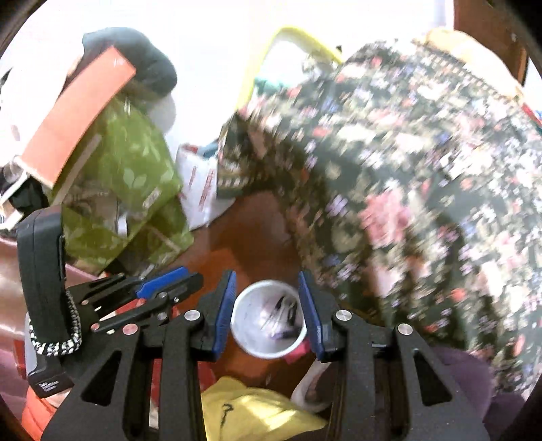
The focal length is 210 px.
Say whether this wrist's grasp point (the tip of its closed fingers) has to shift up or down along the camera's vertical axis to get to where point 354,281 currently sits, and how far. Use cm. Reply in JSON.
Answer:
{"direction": "down", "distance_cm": 4.0}

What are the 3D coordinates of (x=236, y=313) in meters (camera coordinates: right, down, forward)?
(-0.069, 0.221, 0.481)

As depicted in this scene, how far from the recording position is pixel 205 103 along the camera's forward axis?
77.6 cm

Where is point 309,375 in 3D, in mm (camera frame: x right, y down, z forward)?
(111, 375, 414)

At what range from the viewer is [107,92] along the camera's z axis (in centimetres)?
24.0

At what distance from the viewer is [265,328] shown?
585 millimetres

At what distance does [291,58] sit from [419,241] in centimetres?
101.7

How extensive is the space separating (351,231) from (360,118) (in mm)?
161

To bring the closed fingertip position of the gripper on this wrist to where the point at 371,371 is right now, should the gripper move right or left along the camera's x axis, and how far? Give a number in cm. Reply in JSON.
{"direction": "right", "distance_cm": 3.1}

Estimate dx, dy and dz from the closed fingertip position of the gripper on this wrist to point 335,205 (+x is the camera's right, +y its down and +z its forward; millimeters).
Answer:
(77, -57, 91)

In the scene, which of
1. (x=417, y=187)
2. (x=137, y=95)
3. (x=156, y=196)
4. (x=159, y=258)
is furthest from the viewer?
(x=159, y=258)

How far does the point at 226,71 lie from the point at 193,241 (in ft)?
2.417

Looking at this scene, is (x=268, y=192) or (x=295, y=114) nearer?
(x=295, y=114)

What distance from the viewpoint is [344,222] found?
21.7 centimetres

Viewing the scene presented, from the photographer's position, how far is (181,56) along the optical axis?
0.563m

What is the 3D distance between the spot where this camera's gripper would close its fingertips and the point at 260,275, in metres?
0.577

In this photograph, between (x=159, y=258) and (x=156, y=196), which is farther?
(x=159, y=258)

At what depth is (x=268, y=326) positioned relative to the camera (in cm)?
58.7

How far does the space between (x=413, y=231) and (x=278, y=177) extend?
0.212 m

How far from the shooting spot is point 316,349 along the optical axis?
65 millimetres

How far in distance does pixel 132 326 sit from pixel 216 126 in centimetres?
98.6

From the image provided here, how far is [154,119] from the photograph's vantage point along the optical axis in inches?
27.56

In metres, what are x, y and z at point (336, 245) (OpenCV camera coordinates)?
(0.085, 0.024, 0.236)

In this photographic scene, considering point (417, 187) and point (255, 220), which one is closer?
point (417, 187)

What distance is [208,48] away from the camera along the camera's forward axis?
584 millimetres

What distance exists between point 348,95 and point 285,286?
16.03 inches

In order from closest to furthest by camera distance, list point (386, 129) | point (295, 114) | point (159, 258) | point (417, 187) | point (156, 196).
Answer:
point (417, 187)
point (386, 129)
point (295, 114)
point (156, 196)
point (159, 258)
